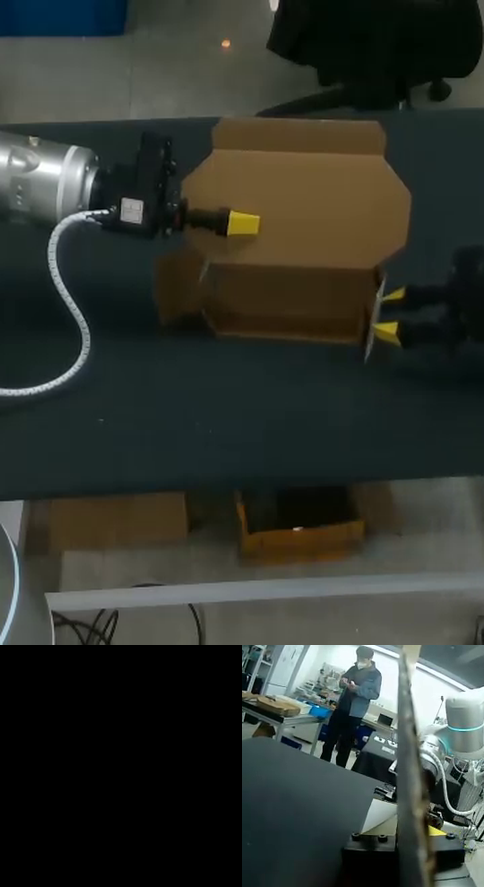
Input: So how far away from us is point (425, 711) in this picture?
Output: 4.38 m
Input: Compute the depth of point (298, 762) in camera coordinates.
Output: 0.63 m
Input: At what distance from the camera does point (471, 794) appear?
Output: 1.72 m
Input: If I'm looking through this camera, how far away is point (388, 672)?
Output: 4.32 m
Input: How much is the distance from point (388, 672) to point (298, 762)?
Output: 4.45 m
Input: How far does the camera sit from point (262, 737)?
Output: 0.69 m
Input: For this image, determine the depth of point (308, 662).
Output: 4.01 m
